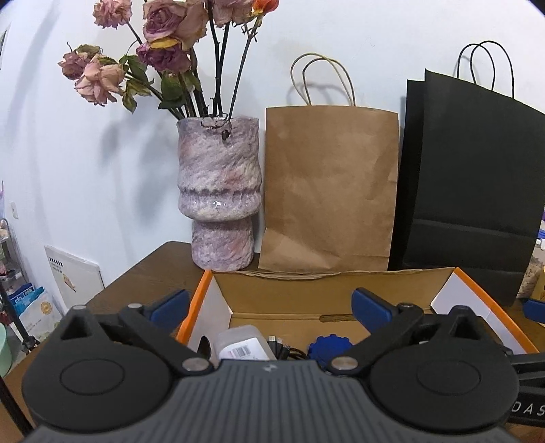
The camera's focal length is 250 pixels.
What is the distance between the camera and the surface at (270,156)? Round it. Don't use digits.
Answer:
Thirty-nine centimetres.
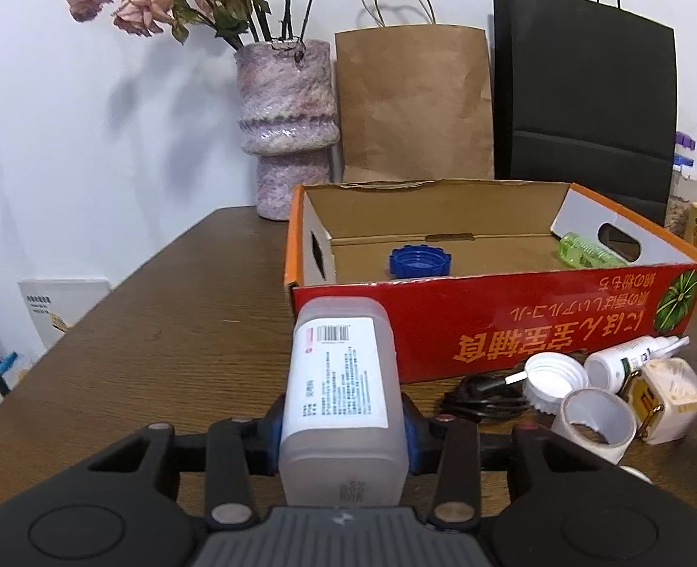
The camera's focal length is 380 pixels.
What is the distance between the camera and the surface at (587,101)? Round it. Don't use digits.
Answer:
Thirty-seven centimetres.
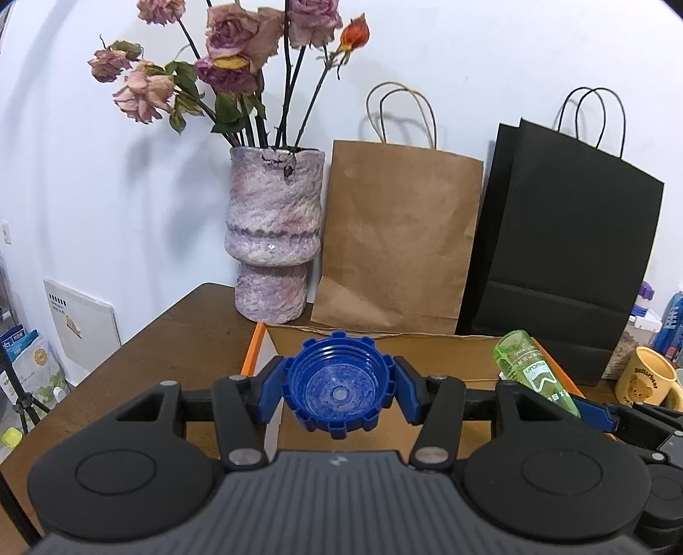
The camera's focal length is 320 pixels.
What is the distance between the camera and the surface at (343,301)? Round it. Don't use digits.
Answer:
Forty-five centimetres.
